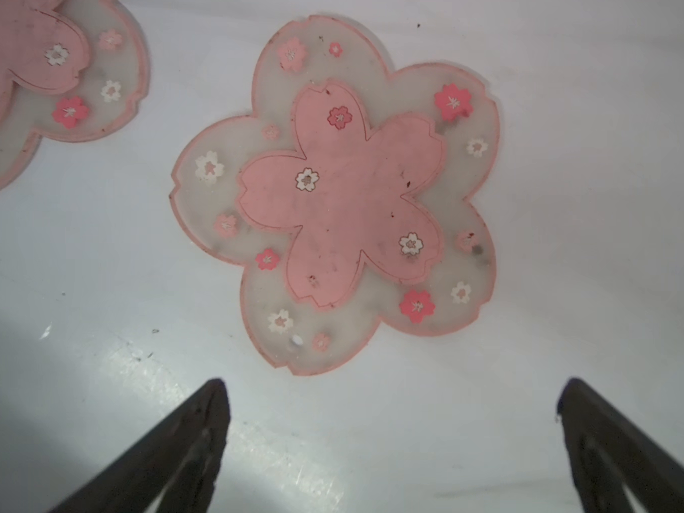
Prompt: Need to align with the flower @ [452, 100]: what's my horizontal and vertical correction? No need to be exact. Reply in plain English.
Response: It needs 31 mm to the right and 57 mm up.

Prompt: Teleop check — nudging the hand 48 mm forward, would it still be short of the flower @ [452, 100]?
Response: Yes

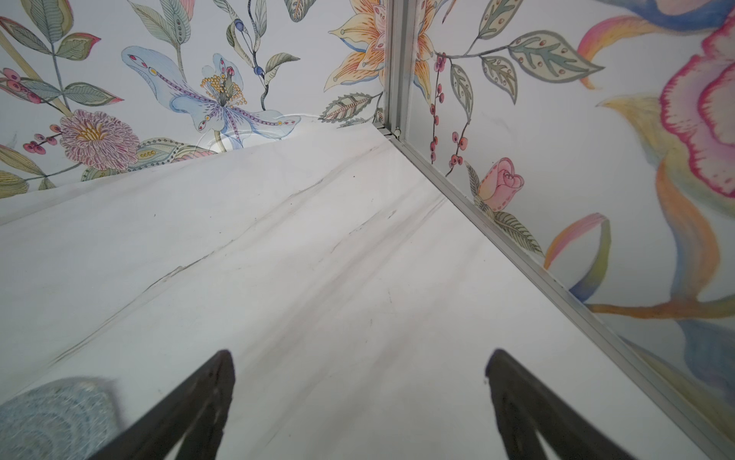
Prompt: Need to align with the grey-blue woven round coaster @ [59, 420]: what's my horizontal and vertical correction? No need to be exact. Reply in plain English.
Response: It needs 181 mm to the left and 88 mm down.

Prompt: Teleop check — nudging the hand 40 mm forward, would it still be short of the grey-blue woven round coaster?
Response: No

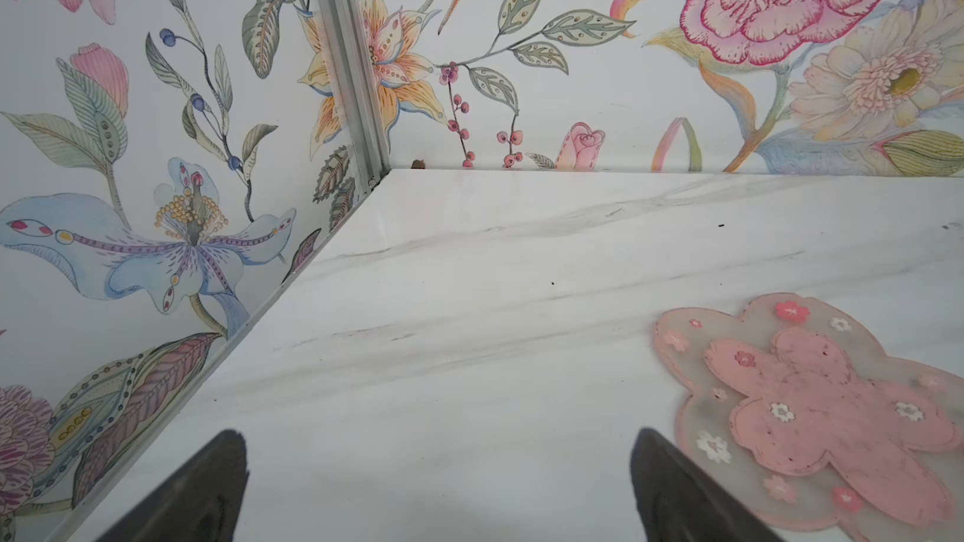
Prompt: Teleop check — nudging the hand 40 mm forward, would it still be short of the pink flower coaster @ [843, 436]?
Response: Yes

